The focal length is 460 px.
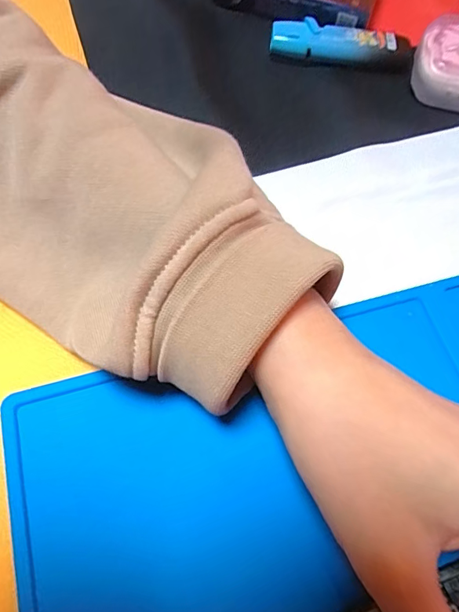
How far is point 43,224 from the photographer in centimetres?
18.6

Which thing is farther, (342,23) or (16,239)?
(342,23)

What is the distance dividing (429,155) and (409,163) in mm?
13

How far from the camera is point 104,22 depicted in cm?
29.7

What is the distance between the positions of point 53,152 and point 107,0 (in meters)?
0.20

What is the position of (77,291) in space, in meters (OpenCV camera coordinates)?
(-0.062, -0.006, 0.185)

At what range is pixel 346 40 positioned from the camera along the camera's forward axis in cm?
26.7

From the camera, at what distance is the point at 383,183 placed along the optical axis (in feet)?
0.79

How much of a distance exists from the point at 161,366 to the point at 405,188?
0.17 m

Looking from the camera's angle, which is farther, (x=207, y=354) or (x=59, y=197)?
(x=59, y=197)

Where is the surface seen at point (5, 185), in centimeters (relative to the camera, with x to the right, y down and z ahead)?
(-9.2, -5.0, 18.7)

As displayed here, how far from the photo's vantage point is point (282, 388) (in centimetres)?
15.1

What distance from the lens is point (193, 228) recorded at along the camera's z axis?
145 millimetres

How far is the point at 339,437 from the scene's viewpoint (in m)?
0.14

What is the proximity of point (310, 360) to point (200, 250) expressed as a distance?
50 millimetres

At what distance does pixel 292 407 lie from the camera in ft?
0.49

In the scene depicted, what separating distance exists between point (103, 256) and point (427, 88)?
0.21m

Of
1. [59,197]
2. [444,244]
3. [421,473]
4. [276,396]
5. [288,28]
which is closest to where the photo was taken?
[421,473]

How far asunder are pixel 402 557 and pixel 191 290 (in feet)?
0.32

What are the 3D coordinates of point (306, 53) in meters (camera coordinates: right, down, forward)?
(0.045, -0.148, 0.268)

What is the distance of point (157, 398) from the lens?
187 mm

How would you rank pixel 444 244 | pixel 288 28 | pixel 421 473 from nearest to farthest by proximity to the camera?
pixel 421 473 → pixel 444 244 → pixel 288 28

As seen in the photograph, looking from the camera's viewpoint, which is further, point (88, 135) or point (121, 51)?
point (121, 51)
